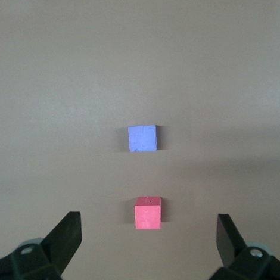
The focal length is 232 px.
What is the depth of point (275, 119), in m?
0.58
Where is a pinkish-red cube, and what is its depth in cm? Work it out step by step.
Pixel: (148, 212)
Opposite edges: (148, 196), (148, 229)
Span in pixels = 229 - 196 = 33 px
True span ≈ 7.8 cm
Depth = focal length × true span / span in pixels = 232 × 7.8 / 33 = 54.8 cm
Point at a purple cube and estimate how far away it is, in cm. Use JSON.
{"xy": [141, 138], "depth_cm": 52.6}
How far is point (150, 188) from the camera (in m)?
0.60
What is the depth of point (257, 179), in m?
0.59
